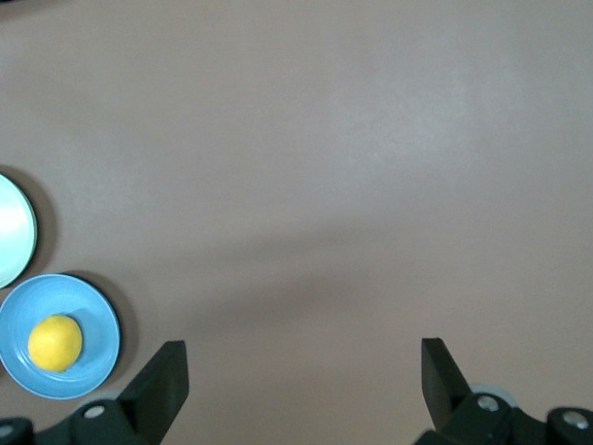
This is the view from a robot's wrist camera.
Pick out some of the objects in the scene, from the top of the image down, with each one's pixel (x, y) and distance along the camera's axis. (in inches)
blue plate: [18, 223]; 24.5 in
blue plate: [37, 298]; 24.7 in
yellow lemon: [55, 344]; 22.8 in

